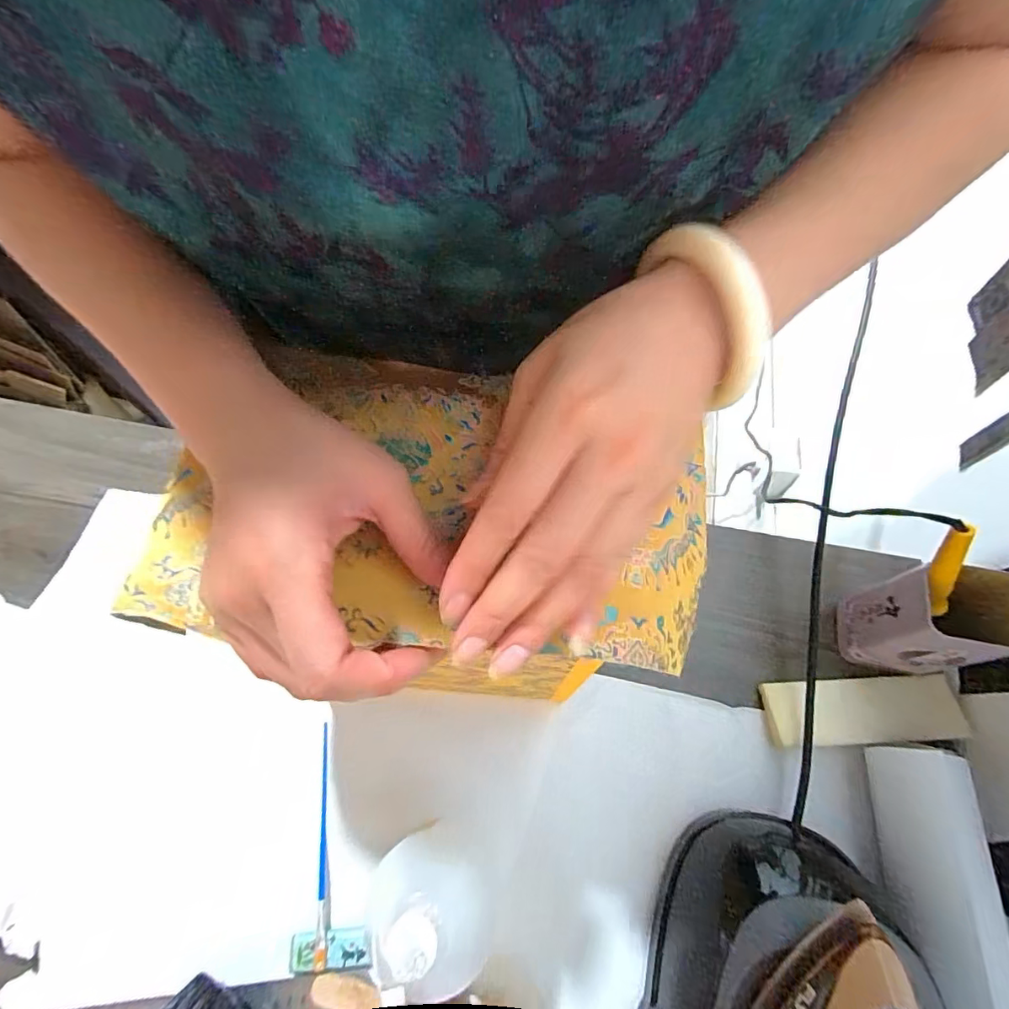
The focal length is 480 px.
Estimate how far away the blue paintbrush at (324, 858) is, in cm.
38.2
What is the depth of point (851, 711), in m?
0.39
